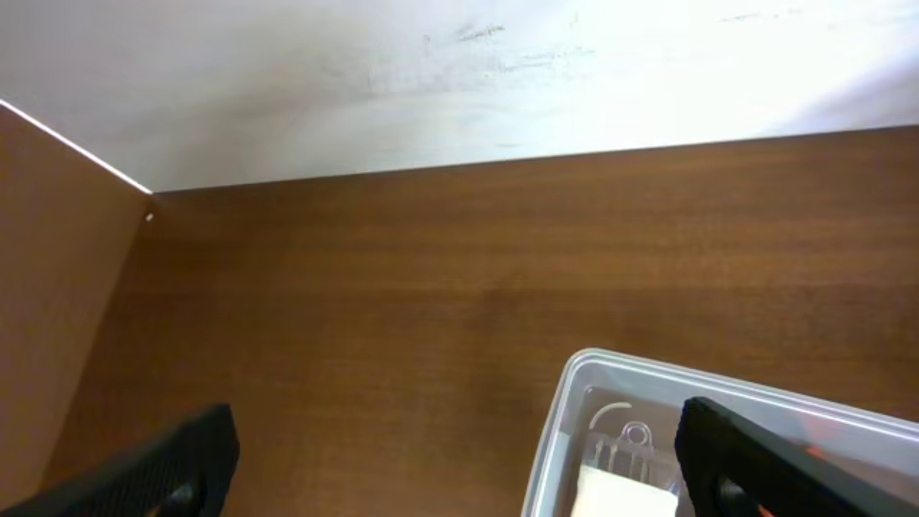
[request] Give the distance from the end effector fingertips to the container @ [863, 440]. (in cm)
[reply] 38.8 centimeters.
